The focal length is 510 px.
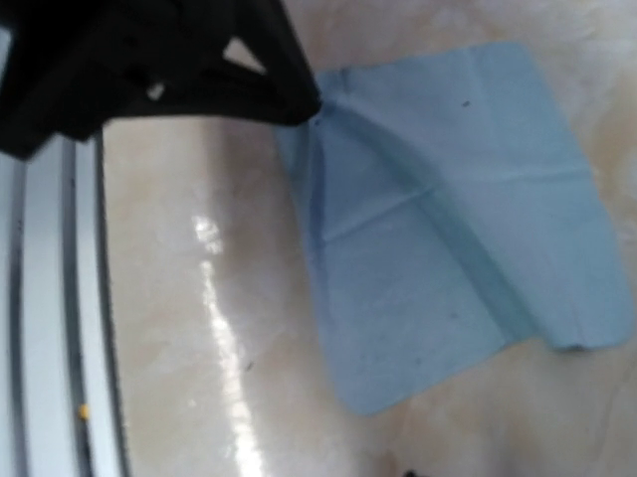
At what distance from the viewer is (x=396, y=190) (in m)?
0.187

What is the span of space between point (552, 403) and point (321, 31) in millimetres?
184

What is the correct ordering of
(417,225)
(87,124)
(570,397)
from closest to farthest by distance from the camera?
1. (87,124)
2. (570,397)
3. (417,225)

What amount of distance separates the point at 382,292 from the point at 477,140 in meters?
0.071

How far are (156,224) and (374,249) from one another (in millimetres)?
89

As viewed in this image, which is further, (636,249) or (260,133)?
(260,133)

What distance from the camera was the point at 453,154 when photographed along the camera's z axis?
18.8 centimetres

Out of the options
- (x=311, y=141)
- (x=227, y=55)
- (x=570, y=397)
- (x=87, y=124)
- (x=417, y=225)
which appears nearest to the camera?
(x=87, y=124)

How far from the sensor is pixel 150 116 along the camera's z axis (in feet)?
0.504

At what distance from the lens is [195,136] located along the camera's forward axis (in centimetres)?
21.6

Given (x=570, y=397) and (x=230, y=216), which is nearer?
(x=570, y=397)

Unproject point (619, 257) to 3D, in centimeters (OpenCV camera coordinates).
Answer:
(10.5, 0.7, 15.9)

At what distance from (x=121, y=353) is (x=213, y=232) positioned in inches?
2.29

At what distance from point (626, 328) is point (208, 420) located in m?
0.143

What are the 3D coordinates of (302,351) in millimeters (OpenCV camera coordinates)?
(-4, 38, 169)

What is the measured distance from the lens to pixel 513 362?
6.05 inches

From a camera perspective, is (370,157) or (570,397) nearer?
(570,397)

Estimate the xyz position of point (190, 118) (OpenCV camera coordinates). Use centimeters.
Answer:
(-5.5, -5.4, 22.1)

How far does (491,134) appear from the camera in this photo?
0.188m

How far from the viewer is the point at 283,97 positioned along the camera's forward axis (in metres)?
0.177

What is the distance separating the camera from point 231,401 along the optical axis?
167 millimetres

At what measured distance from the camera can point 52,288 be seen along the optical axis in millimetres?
200
